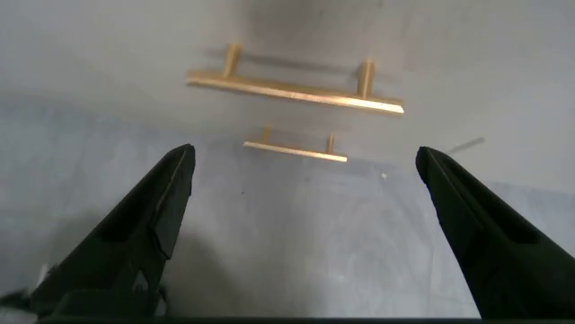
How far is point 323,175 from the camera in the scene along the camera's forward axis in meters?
0.605

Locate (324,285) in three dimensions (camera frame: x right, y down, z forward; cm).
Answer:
(7.6, 24.3, 57.4)

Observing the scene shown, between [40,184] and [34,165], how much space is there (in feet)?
0.154

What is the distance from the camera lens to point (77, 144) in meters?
0.655

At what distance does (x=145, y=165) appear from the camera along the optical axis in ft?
2.107

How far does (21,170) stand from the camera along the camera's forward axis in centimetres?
65.6

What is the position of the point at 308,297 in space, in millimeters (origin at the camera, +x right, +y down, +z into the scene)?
(45, 266, 574)

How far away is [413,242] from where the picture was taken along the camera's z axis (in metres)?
0.575

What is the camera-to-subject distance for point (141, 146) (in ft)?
2.120

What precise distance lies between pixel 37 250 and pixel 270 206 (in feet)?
1.664

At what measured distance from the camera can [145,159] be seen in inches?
25.30

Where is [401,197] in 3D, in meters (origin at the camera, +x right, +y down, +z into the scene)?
(0.232, 0.073, 0.590)

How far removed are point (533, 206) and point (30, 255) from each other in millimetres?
1036

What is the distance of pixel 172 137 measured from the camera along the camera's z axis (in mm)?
645

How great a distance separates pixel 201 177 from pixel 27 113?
44.2 cm

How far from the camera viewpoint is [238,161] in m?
0.624

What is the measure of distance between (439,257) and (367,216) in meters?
0.158

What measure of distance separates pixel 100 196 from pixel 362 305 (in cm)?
59.1
